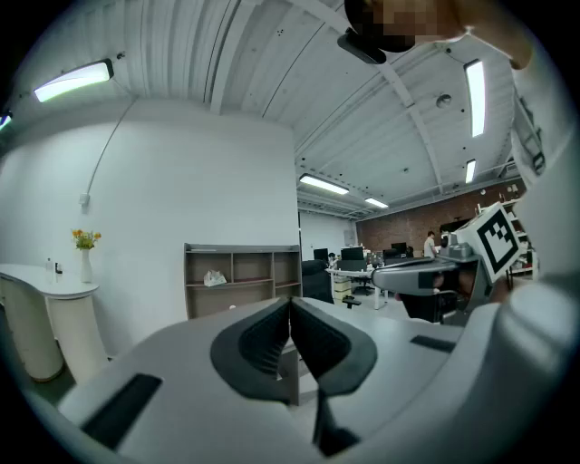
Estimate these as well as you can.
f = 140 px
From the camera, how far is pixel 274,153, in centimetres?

About 133.8 cm.

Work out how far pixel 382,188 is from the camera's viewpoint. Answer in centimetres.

About 307.6 cm.

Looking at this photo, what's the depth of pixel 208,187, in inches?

About 38.2 in.

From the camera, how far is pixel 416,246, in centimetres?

About 321.9 cm.

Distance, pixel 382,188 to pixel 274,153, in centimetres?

About 311.7 cm.

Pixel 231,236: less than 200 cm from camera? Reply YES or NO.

YES.

